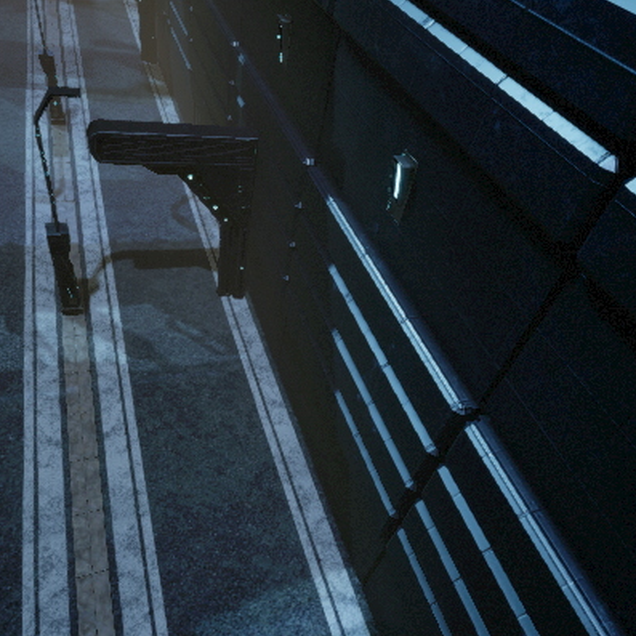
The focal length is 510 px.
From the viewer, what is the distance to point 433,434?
6572 millimetres

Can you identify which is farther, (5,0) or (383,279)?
(5,0)

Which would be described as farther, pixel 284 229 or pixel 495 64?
pixel 284 229

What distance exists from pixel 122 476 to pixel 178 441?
1389 mm

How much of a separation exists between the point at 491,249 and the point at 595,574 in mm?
3423

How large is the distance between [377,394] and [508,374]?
2.85 meters

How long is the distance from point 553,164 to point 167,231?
48.8 feet

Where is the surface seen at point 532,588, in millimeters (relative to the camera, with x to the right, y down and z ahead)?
(2257, 2846, 5032)

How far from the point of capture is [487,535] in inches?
223

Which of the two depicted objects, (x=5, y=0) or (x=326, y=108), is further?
(x=5, y=0)

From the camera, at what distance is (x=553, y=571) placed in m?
4.76

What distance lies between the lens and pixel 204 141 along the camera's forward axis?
12.1 m

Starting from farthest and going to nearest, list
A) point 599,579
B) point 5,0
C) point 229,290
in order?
point 5,0
point 229,290
point 599,579

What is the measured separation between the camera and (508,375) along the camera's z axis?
5.46 meters

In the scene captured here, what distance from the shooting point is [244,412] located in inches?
499

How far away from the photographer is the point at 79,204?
58.3 feet

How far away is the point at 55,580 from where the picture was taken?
9.24 metres

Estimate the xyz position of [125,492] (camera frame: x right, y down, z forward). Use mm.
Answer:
(-3972, 3667, 10670)

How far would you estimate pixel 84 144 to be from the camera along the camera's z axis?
2051 centimetres

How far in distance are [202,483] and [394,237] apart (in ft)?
23.0

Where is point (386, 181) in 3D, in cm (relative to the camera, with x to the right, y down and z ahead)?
(102, -194, 757)

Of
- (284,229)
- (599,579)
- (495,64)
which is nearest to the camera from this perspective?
(599,579)

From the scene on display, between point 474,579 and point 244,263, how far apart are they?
1076 cm
